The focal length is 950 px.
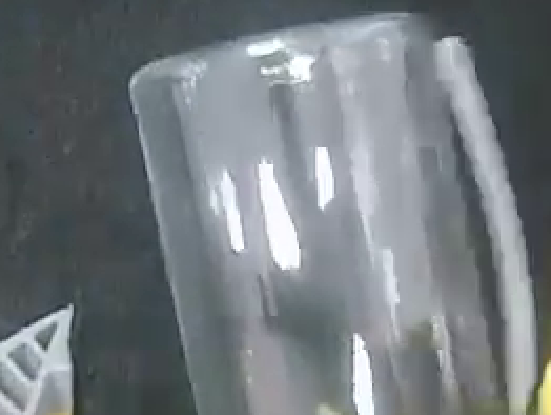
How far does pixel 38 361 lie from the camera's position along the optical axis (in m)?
0.12

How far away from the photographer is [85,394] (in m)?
0.17

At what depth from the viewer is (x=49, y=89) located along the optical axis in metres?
0.17

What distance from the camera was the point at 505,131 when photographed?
175 millimetres

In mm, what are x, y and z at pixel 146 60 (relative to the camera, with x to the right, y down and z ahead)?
(-23, -26, 168)

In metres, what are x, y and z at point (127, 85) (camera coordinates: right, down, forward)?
(-0.026, -0.022, 0.168)

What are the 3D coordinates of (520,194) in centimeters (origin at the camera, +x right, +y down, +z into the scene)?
(4.4, -0.2, 17.5)

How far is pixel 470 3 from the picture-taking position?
0.17 m

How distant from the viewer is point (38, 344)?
0.401 ft

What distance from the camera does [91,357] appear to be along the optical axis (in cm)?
17.0

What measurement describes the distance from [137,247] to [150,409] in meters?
0.03

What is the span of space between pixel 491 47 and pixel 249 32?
0.04 metres

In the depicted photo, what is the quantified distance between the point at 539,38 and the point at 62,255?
95mm

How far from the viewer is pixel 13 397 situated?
112mm

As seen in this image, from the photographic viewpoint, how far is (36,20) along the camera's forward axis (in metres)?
0.17
